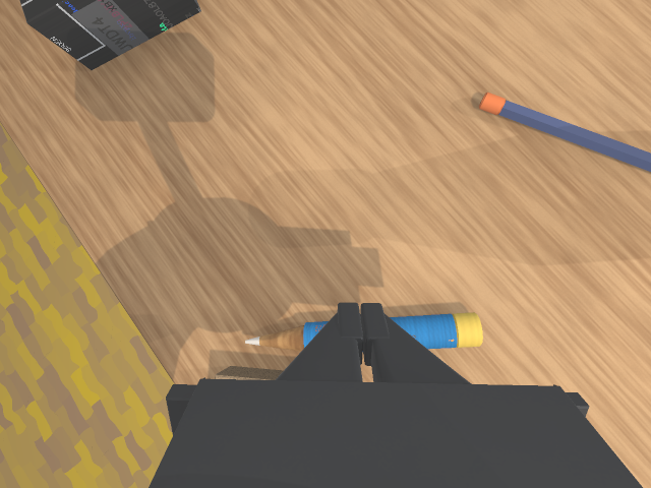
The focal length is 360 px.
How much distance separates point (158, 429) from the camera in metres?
1.114

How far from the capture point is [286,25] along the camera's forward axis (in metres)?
0.247

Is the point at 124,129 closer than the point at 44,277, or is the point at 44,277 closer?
the point at 124,129

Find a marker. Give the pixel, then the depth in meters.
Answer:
(417,326), 0.196 meters

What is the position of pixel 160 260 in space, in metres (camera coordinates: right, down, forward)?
(-0.113, 0.011, 0.243)

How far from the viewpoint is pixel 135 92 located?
260 millimetres

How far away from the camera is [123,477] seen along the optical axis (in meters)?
1.115

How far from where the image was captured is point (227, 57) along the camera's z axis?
251mm

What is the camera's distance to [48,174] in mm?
263

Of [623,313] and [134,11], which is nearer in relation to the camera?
[623,313]

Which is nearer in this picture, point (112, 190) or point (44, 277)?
point (112, 190)

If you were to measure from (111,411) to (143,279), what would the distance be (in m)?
1.180

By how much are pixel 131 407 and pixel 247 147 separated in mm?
1208

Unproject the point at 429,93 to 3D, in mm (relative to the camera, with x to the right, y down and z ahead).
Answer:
(67, -96, 227)

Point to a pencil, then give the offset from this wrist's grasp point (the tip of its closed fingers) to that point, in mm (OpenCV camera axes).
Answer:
(567,131), offset (123, -96, 47)

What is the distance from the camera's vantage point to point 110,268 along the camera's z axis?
248 millimetres

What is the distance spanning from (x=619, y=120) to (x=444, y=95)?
0.333 feet

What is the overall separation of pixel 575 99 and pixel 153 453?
4.430 feet

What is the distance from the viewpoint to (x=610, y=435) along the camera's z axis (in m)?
0.193
